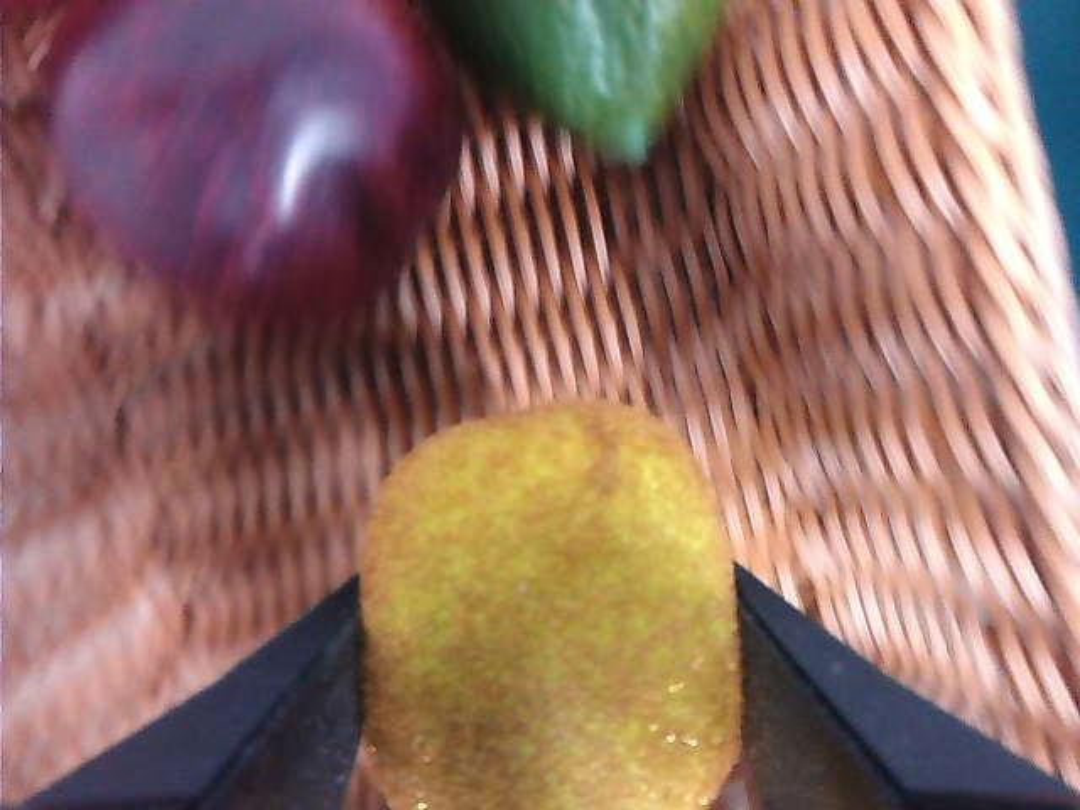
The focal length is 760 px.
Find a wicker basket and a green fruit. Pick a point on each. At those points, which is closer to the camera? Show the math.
Wicker basket: at (827, 279), depth ≈ 14.1 cm
Green fruit: at (549, 591), depth ≈ 9.8 cm
Comparison: 9.8 < 14.1
Closer: green fruit
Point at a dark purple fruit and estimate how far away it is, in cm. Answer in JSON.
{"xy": [260, 147], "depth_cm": 10.6}
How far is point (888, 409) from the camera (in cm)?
13.6
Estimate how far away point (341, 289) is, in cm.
12.4
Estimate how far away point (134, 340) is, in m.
0.161
